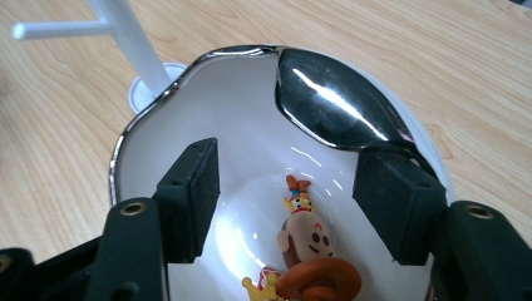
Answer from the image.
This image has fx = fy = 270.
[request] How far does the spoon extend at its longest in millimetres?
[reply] Around 41 mm
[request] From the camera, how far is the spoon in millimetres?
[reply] Around 79 mm
